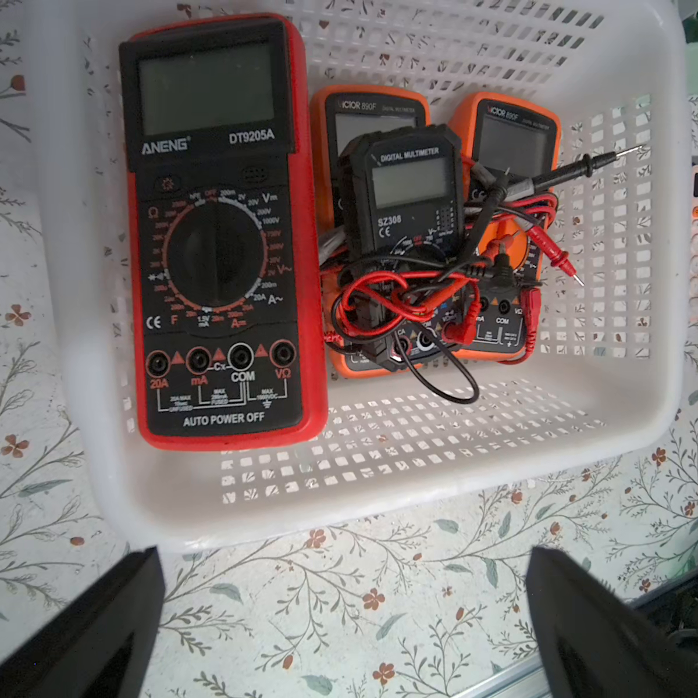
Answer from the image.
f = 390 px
Prompt: If the arm on the image's right takes whichever of the two is further right, which does it take, the orange multimeter near <353, 110> or the red-cased multimeter near <229, 340>?
Response: the orange multimeter

Prompt: Is the red-cased multimeter near <229, 340> in the direction the gripper goes when it moves right in the camera image?
Response: no

